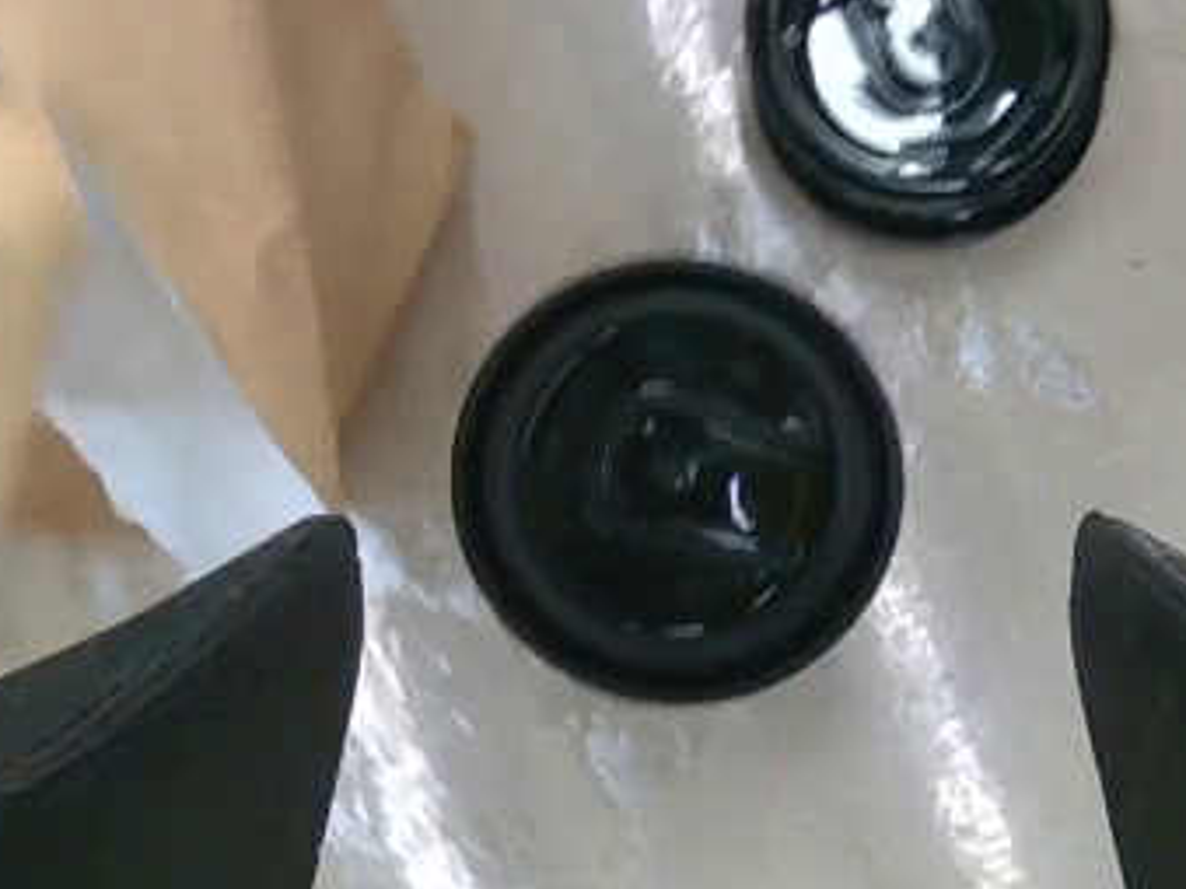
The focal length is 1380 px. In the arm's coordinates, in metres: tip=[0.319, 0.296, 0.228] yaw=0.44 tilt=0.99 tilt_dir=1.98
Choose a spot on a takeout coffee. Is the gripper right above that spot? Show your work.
Takeout coffee: pixel (676, 474)
Spot straight below the gripper: (704, 544)
Error right in the image ≈ -0.005 m
Error up in the image ≈ 0.013 m
Image right, in the arm's axes = (cos(yaw), sin(yaw)) = (cos(0.44), sin(0.44)) = (0.905, 0.426)
Image up, in the arm's axes = (-sin(yaw), cos(yaw)) = (-0.426, 0.905)
Move = error right × image right + error up × image up = -0.005 × (0.905, 0.426) + 0.013 × (-0.426, 0.905) = (-0.010, 0.010) m
Target = tip + move = (0.319, 0.296) + (-0.010, 0.010) = (0.309, 0.306) m
Length of the move = √((-0.010)² + 0.010²) = 0.014 m
Lined up (within 0.02 m)? 0.014 < 0.02, so yes
